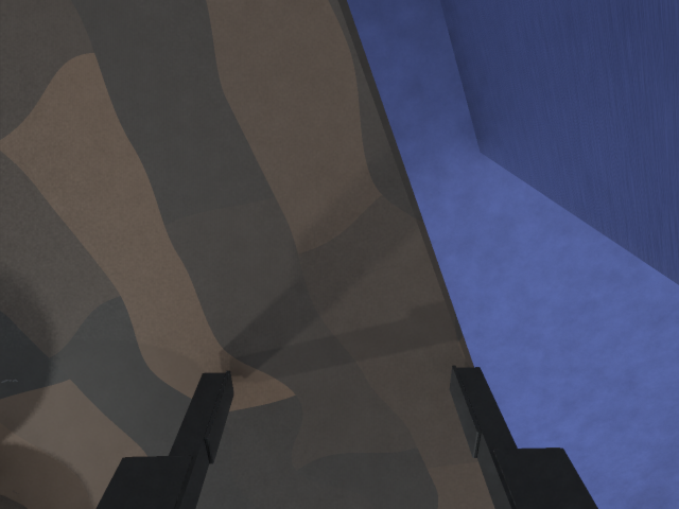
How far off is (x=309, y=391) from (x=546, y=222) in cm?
106.0

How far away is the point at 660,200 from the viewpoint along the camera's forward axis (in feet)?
1.322

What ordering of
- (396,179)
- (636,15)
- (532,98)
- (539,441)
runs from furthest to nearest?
1. (539,441)
2. (532,98)
3. (636,15)
4. (396,179)

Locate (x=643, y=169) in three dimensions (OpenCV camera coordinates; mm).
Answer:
(293, -82, 410)

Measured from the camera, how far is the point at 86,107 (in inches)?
4.10

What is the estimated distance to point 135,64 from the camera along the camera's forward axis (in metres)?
0.100

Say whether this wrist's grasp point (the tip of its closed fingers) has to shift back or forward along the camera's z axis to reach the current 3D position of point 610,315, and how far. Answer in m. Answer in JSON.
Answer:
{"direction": "forward", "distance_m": 1.045}

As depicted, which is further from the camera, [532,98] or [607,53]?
[532,98]

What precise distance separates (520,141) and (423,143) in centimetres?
29.1

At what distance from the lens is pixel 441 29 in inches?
34.12

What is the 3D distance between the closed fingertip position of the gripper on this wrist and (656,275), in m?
1.301

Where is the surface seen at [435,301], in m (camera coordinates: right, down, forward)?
(0.030, 0.015, 0.131)

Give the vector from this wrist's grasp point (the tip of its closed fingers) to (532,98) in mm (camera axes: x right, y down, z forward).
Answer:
(269, -260, 457)

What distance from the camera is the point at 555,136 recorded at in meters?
0.569

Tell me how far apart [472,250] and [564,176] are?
1.672ft

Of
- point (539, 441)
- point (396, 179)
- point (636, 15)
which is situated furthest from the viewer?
point (539, 441)

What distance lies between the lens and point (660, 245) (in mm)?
430

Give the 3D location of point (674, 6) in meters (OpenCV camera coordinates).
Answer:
(0.240, -0.178, 0.305)

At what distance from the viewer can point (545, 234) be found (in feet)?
3.517

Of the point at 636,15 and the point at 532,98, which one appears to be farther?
the point at 532,98

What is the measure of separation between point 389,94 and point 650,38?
62.1 centimetres

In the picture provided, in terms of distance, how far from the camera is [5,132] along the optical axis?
0.106 m

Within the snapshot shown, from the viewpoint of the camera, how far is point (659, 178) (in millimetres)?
392

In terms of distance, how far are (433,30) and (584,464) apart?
1460 millimetres

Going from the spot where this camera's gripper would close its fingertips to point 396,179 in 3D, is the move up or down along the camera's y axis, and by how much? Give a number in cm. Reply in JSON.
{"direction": "up", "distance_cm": 6.1}

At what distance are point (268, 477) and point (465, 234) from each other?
975 millimetres

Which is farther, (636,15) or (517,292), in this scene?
(517,292)
